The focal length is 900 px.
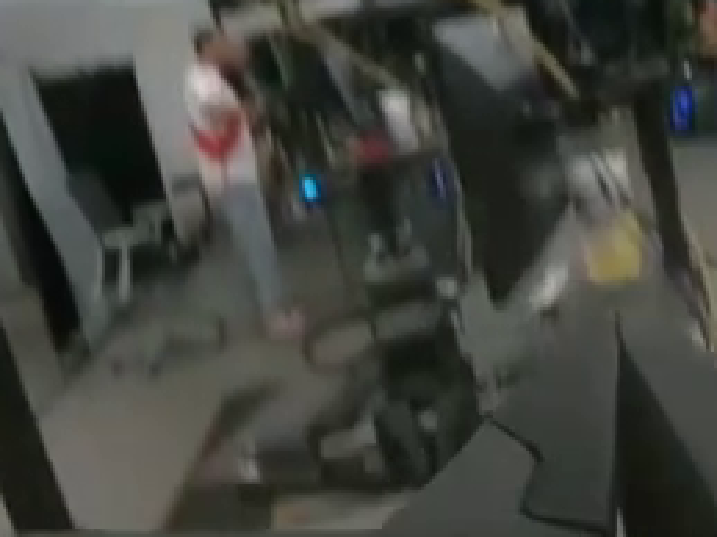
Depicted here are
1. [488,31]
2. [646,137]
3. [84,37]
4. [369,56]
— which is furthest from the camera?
[84,37]

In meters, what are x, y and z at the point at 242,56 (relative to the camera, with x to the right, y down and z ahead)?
(-0.606, -1.137, 4.921)

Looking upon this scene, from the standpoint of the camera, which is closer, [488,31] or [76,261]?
[488,31]

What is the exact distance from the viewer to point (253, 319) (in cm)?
513.0

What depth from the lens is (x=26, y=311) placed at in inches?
225.08

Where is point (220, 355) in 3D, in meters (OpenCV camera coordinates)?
(-0.705, 0.452, 5.042)

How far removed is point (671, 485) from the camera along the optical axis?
75 mm

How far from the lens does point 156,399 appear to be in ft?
15.23

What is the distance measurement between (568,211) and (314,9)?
3490 millimetres

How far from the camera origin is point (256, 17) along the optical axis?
16.071 feet

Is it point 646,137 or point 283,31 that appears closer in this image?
point 646,137

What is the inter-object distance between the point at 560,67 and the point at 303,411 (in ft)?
2.33

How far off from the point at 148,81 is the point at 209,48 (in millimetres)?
405

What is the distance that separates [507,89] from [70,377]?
450.3 centimetres

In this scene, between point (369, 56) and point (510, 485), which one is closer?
point (510, 485)

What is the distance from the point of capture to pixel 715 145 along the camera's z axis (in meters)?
5.99

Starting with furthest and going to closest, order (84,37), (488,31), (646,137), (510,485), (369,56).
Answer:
1. (84,37)
2. (369,56)
3. (646,137)
4. (488,31)
5. (510,485)

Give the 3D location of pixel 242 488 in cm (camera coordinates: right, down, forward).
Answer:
(-16.4, 32.4, 142.2)

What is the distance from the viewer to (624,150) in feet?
5.04

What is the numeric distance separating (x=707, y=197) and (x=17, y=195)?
400.8cm

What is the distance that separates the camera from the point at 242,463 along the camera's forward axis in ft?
4.78

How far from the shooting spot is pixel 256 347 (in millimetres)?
5021

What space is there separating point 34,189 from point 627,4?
137.77 inches
